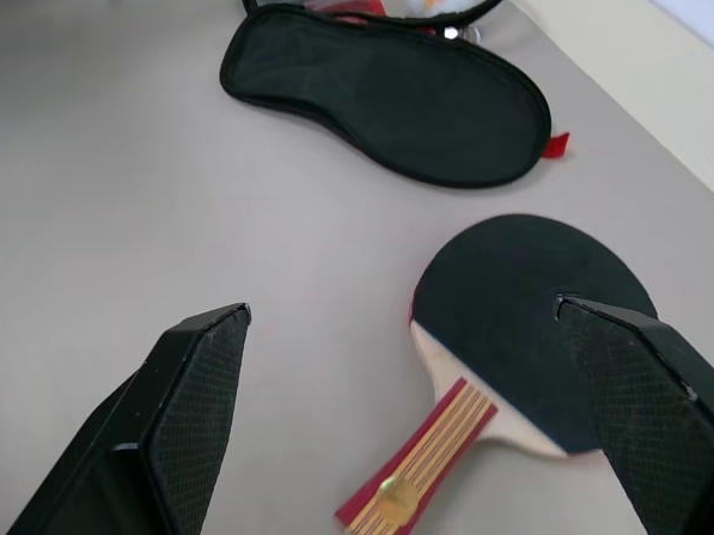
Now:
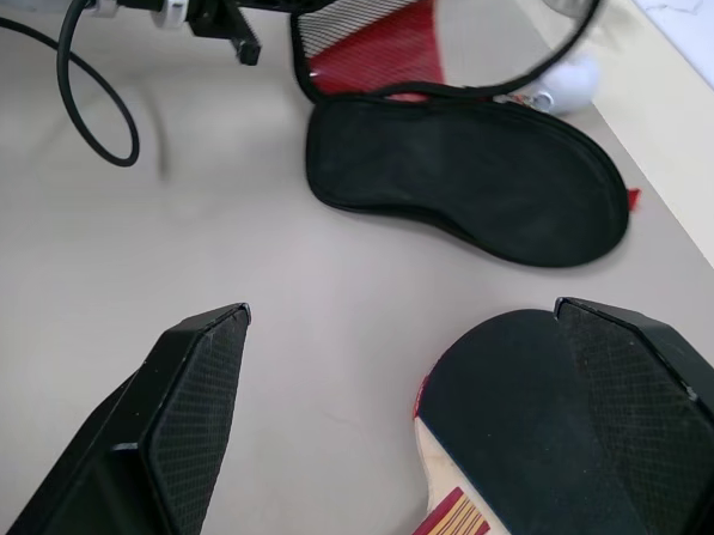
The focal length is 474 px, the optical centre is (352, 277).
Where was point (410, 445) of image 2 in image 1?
[409, 347]
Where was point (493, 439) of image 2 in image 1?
[488, 330]
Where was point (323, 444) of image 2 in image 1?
[326, 360]
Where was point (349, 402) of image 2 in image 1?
[345, 319]
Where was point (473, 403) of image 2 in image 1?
[464, 301]
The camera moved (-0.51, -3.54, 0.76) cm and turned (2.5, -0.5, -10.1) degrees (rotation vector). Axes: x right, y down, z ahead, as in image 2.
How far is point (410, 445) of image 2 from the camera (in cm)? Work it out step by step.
Match in image 1: (409, 347)
Lens distortion: small
With the camera's turn undone = (409, 347) rotated by (-2.5, 0.5, 10.1) degrees = (399, 378)
Shift in y = 378 - 445 = -67 px
Pixels from centre = 378 - 277 = 101 px
Depth = (focal length × move down - pixels from centre × move ahead) / shift = (474 × (-3.54) - 101 × 0.76) / (-67) = (-1677.96 - 76.76) / (-67) = -1754.72 / (-67) = 26.2 cm
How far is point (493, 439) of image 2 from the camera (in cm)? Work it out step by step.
Match in image 1: (488, 330)
Lens distortion: small
With the camera's turn undone = (488, 330) rotated by (-2.5, 0.5, 10.1) degrees = (480, 375)
Shift in y = 375 - 439 = -64 px
Pixels from centre = 375 - 277 = 98 px
Depth = (focal length × move down - pixels from centre × move ahead) / shift = (474 × (-3.54) - 98 × 0.76) / (-64) = (-1677.96 - 74.48) / (-64) = -1752.44 / (-64) = 27.4 cm
